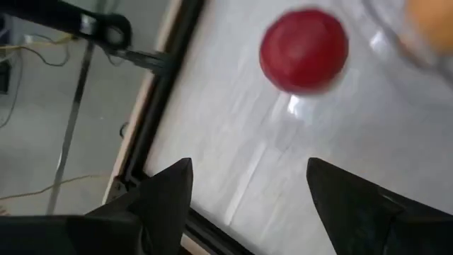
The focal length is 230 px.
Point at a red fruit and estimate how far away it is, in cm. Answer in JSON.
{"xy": [303, 49], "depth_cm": 16.7}
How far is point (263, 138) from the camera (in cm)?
24.6
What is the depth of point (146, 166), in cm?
31.2
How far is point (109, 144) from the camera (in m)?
1.558
